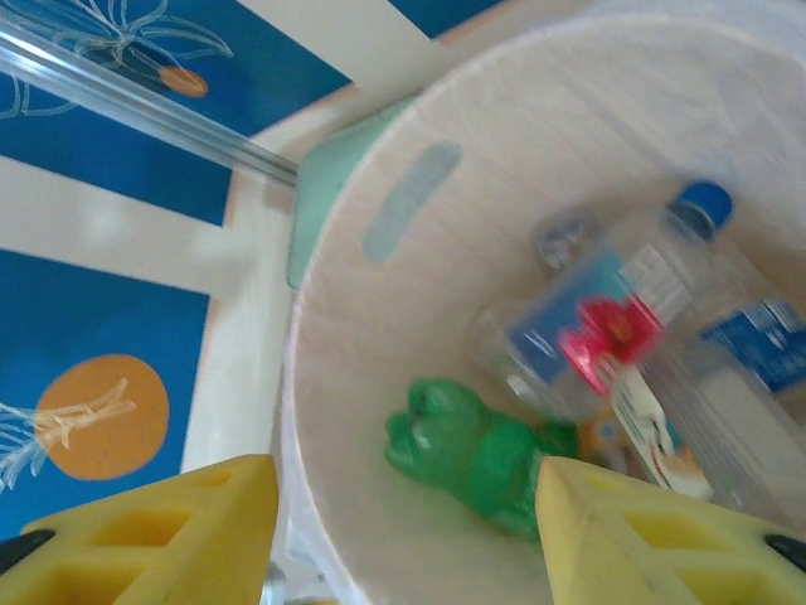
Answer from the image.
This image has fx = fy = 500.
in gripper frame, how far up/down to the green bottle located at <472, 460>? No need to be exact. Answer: down by 0.13 metres
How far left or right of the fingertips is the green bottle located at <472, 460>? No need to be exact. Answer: right by 0.04 metres
